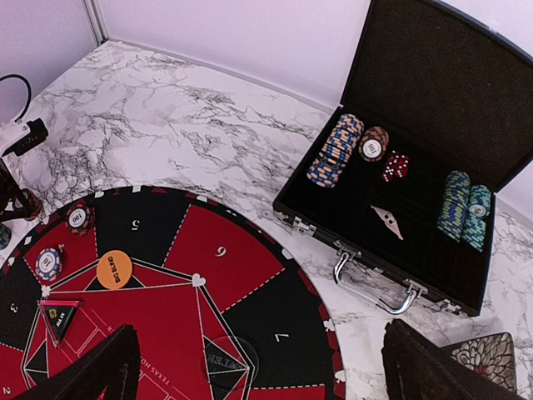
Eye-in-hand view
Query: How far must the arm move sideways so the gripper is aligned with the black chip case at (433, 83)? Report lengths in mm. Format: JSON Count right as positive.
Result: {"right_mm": 229}
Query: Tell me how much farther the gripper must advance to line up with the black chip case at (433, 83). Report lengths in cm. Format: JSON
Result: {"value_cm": 28.2}
